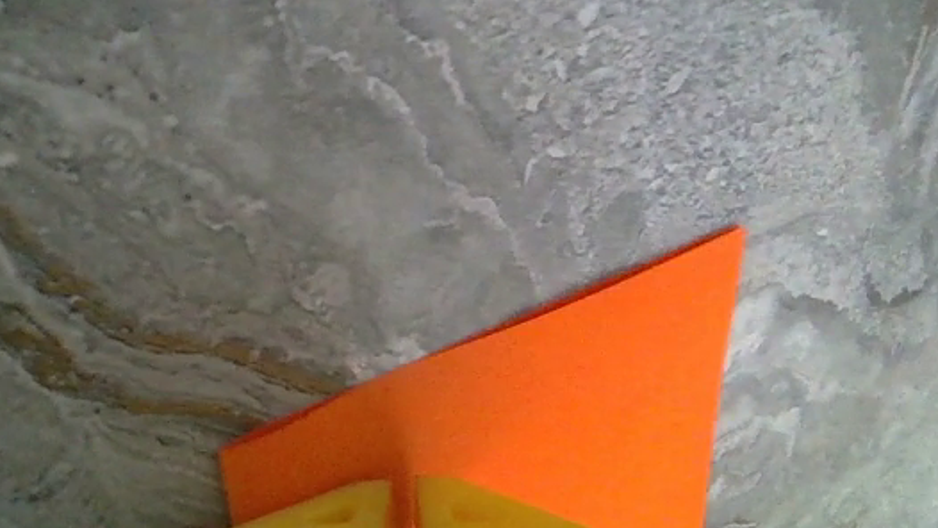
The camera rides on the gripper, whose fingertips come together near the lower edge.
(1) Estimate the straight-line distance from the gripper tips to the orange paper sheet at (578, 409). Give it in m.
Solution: Approx. 0.035 m.
